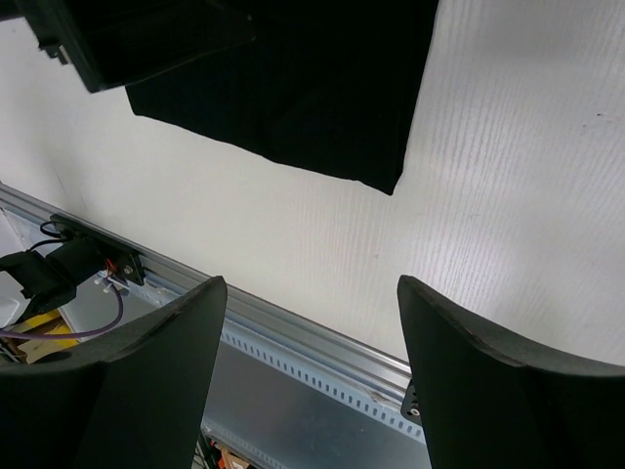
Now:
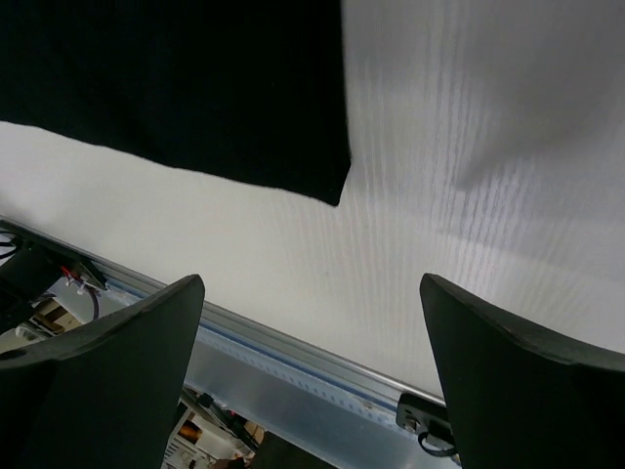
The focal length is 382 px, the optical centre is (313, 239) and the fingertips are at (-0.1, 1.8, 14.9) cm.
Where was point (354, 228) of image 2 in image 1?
[402, 213]
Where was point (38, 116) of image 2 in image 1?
[188, 119]
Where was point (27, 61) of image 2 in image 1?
[209, 81]
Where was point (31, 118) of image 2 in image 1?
[181, 120]
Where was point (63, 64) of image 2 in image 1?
[236, 85]
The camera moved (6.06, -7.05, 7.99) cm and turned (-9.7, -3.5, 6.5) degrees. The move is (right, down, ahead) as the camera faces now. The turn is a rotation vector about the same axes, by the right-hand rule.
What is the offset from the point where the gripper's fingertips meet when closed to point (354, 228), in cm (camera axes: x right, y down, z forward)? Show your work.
Same point in image 1: (402, 213)
Lens distortion: small
With the camera's turn undone = (402, 213) rotated by (9.7, 3.5, -6.5) degrees = (422, 134)
Parallax in y = 134 - 228 = -94 px
Pixels from centre = 134 - 239 = -105 px
Depth = (focal length * move down - pixels from centre * move ahead) / parallax = (382 * (-7.05) - (-105) * 7.99) / (-94) = (-2693.1 - (-838.95)) / (-94) = -1854.15 / (-94) = 19.7 cm
Right of the camera = (x - centre x) * depth / focal length = (354 - 313) * 19.7 / 382 = 2.1 cm
Down from the camera = (y - centre y) * depth / focal length = (228 - 239) * 19.7 / 382 = -0.6 cm
From the fingertips = (right, down, depth) - fingertips = (2.1, -0.6, 19.7) - (-0.1, 1.8, 14.9) = (2.2, -2.4, 4.8) cm
Between the fingers? no
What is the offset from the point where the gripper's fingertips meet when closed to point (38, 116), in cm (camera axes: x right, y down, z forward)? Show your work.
Same point in image 1: (188, 119)
Lens distortion: small
With the camera's turn undone = (188, 119) rotated by (9.7, 3.5, -6.5) degrees = (189, 61)
Parallax in x = 189 - 38 = 151 px
Pixels from centre = 189 - 313 = -124 px
Depth = (focal length * move right - pixels from centre * move ahead) / parallax = (382 * 6.06 - (-124) * 7.99) / 151 = (2314.92 - (-990.76)) / 151 = 3305.68 / 151 = 21.9 cm
Right of the camera: about -16.0 cm
Down from the camera: about -7.1 cm
From the fingertips = (right, down, depth) - fingertips = (-16.0, -7.1, 21.9) - (-0.1, 1.8, 14.9) = (-15.9, -8.9, 7.0) cm
Between the fingers? no
